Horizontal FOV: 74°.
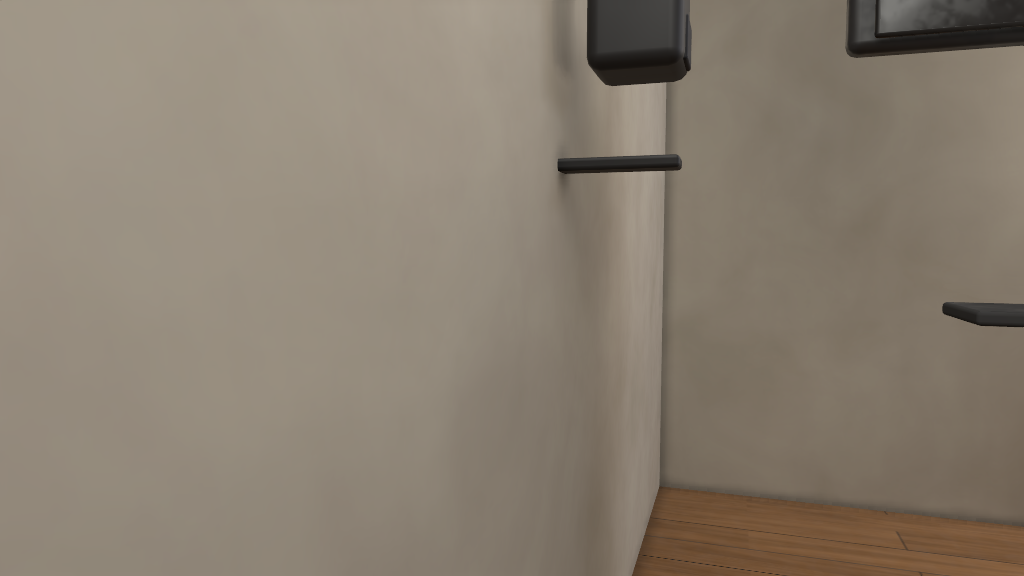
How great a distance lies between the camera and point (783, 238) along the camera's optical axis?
2341mm

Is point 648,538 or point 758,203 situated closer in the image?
point 648,538

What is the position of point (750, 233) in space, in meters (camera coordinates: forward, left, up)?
(2.374, -0.837, 0.191)

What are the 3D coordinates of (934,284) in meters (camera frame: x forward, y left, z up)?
(2.208, -1.378, 0.011)

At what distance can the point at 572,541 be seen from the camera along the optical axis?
1118mm

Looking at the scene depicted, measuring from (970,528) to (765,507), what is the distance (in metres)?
0.613

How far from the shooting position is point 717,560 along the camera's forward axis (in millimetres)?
1929

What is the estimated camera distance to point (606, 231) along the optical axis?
4.437 feet

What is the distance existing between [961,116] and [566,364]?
1.868 metres

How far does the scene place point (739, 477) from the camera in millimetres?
2433

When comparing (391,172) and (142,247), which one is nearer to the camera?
(142,247)

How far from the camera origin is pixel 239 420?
0.351 m

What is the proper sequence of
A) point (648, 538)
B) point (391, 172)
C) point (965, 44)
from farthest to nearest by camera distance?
point (648, 538)
point (965, 44)
point (391, 172)

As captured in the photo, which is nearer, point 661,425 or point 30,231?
point 30,231

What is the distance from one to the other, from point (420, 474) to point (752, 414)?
82.27 inches

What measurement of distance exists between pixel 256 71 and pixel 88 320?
0.522 ft

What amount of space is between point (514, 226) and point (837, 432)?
1.984 meters

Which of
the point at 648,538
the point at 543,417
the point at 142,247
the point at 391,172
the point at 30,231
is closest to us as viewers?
the point at 30,231

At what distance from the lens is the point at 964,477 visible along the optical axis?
2.213 m

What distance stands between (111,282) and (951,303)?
137.5 centimetres

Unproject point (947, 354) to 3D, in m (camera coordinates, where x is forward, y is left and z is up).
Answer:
(2.208, -1.421, -0.217)

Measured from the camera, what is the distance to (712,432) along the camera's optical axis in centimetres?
245.3

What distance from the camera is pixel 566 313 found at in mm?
1041
